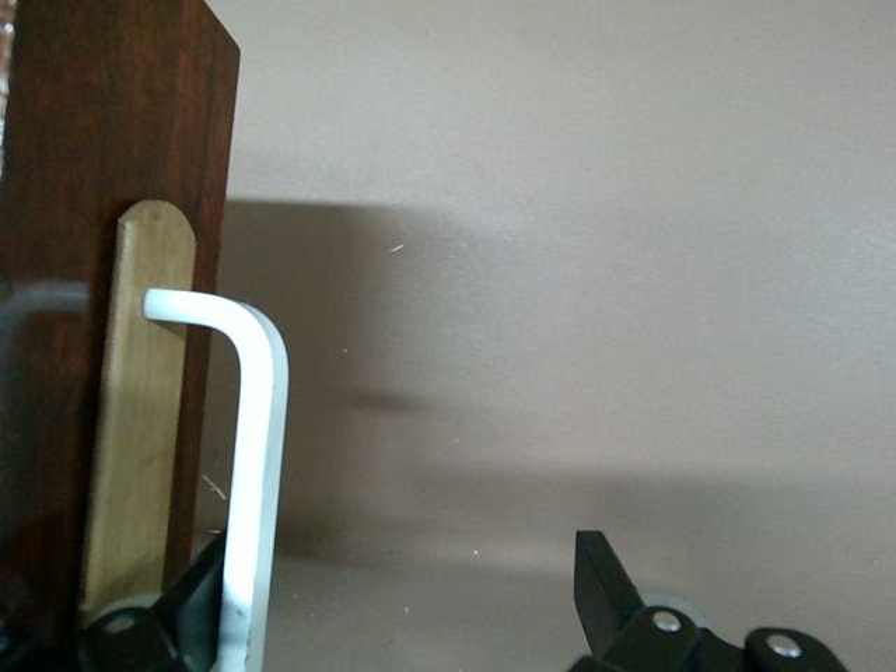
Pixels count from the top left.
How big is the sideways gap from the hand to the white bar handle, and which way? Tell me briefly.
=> Just about 1.2 in to the left.
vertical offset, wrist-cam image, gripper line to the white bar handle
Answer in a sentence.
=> Go 2.6 in up.
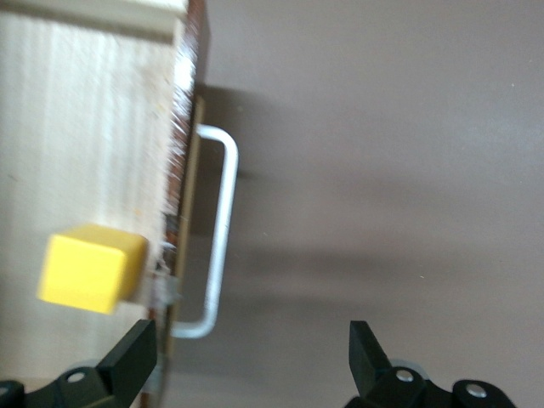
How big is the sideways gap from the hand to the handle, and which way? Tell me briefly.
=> Just about 2.5 in to the left.
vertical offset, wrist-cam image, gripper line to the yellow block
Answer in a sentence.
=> Go 0.7 in up.
